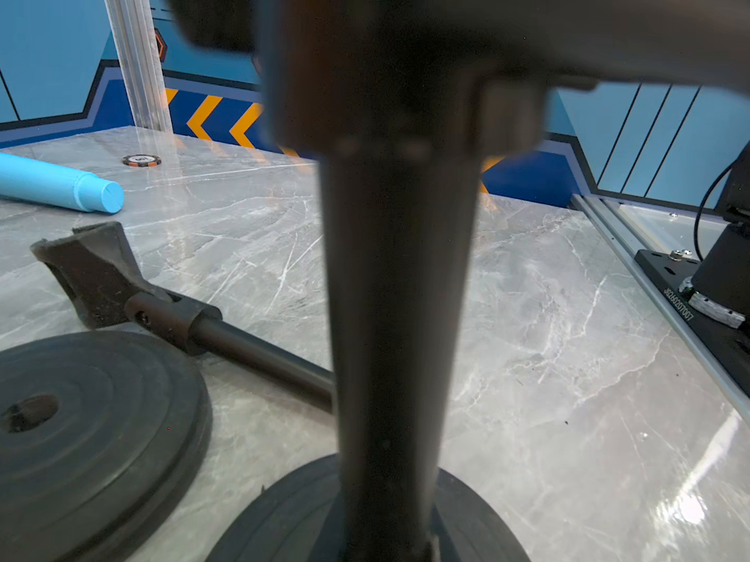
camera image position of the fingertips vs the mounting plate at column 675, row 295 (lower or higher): lower
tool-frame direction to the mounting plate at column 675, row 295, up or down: down
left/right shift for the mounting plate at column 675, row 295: 25 cm to the right
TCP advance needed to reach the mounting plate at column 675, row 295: 21 cm
